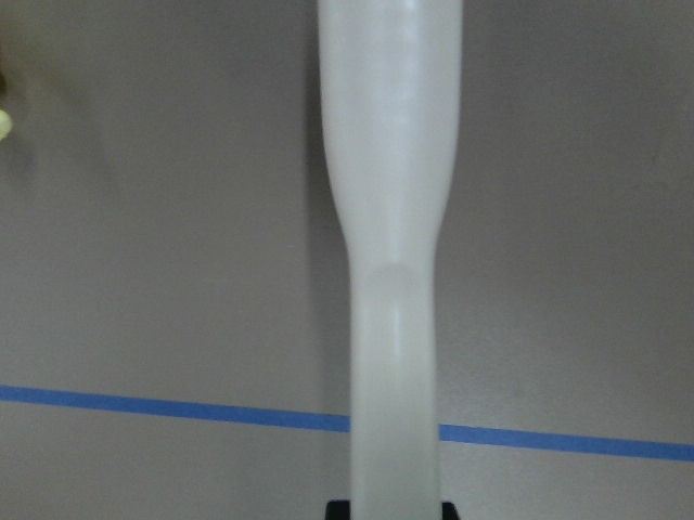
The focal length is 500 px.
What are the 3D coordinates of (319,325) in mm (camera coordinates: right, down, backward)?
(-16, 37, -273)

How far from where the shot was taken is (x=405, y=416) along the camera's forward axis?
12.4 centimetres

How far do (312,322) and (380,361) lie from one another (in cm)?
15.1

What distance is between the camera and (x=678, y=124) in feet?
0.763

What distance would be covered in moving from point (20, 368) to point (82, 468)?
2.87 inches

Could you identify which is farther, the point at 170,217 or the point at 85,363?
the point at 85,363

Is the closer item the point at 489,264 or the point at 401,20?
the point at 401,20

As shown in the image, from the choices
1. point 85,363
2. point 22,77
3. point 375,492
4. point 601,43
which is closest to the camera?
point 375,492

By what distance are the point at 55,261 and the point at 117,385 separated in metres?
0.079

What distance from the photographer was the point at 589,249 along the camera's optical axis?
9.87 inches

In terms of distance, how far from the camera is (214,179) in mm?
259

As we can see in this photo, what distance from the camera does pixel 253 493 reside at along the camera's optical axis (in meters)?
0.303

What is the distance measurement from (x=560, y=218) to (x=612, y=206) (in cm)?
2.5

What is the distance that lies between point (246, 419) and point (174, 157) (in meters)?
0.153

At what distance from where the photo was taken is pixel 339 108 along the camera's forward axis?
0.426ft

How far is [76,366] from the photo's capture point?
29.4cm

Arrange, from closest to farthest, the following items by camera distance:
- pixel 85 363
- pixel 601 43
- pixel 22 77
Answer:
1. pixel 601 43
2. pixel 22 77
3. pixel 85 363

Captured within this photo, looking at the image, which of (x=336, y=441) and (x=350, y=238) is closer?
(x=350, y=238)

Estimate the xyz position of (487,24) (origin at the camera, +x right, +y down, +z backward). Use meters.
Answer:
(0.064, -0.107, -0.229)

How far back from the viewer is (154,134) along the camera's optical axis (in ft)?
0.841

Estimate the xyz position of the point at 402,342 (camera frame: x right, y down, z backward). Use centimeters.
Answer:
(1.4, 2.1, -12.5)

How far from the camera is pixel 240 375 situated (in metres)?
0.285

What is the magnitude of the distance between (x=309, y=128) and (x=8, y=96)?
15.9 cm
